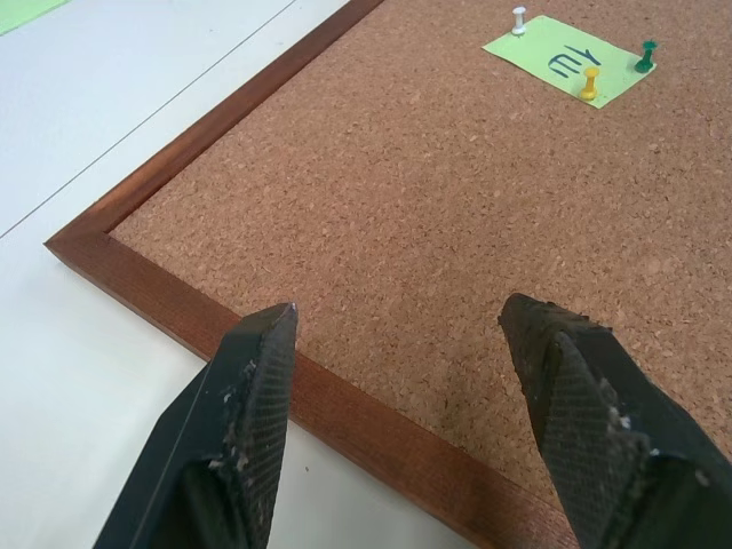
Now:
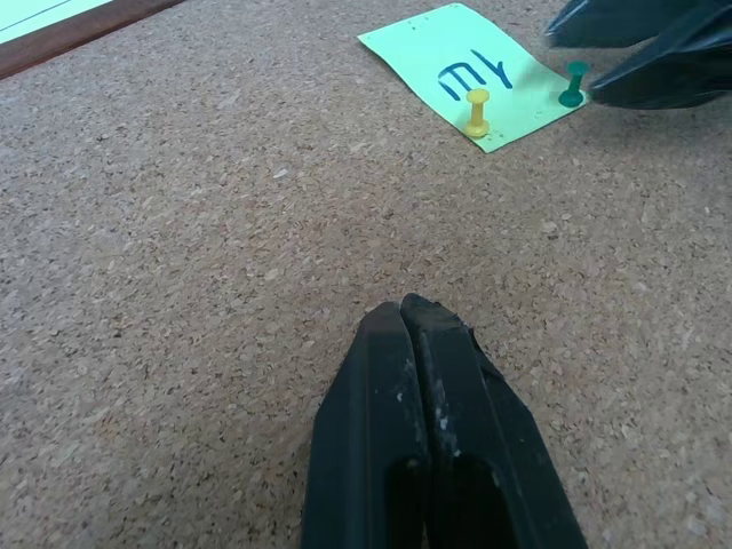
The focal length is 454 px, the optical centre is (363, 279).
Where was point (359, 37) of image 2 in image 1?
[482, 46]
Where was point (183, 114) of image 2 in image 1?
[390, 111]
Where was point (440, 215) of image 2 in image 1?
[583, 149]
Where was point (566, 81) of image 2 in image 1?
[637, 56]
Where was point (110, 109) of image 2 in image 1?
[340, 113]
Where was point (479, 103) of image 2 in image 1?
[592, 76]
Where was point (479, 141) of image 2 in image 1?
[591, 102]
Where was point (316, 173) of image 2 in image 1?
[495, 135]
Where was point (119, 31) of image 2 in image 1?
[313, 62]
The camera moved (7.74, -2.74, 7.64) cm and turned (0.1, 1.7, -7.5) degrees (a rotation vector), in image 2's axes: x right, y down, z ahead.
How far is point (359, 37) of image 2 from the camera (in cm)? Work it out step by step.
Match in image 1: (482, 46)
Lens distortion: small
Corrected for the turn = (482, 46) rotated by (-0.1, -1.7, 7.5) degrees = (497, 65)
Shift in x = 497 - 359 = 138 px
Pixels from centre = 497 - 363 = 134 px
Depth = (focal length × move right - pixels from centre × move ahead) / shift = (454 × 7.74 - 134 × 7.64) / 138 = (3513.96 - 1023.76) / 138 = 2490.2 / 138 = 18.0 cm
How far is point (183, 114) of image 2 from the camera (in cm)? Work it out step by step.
Match in image 1: (390, 111)
Lens distortion: small
Corrected for the turn = (390, 111) rotated by (-0.1, -1.7, 7.5) degrees = (398, 116)
Shift in x = 398 - 183 = 215 px
Pixels from centre = 398 - 363 = 35 px
Depth = (focal length × move right - pixels from centre × move ahead) / shift = (454 × 7.74 - 35 × 7.64) / 215 = (3513.96 - 267.4) / 215 = 3246.56 / 215 = 15.1 cm
